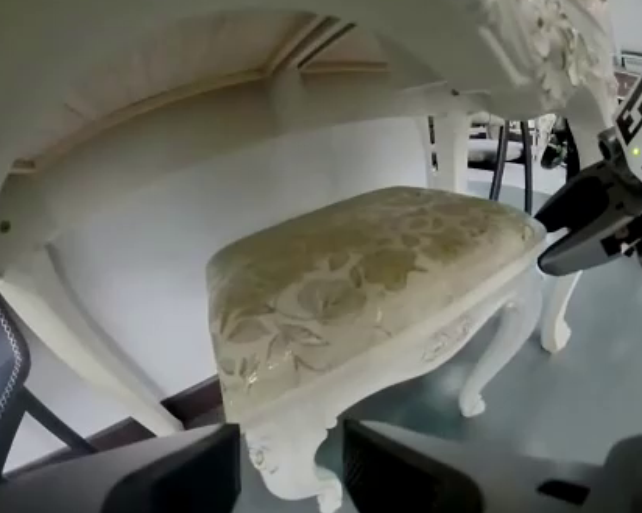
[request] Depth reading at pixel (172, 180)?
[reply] The camera is separated from pixel (172, 180) by 36.2 cm.
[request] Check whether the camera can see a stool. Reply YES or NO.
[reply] YES.
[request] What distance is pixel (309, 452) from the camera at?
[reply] Relative to the camera, pixel (309, 452) sits at a depth of 13.5 cm.
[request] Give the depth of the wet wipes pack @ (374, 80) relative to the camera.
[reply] There isn't a wet wipes pack in this view.
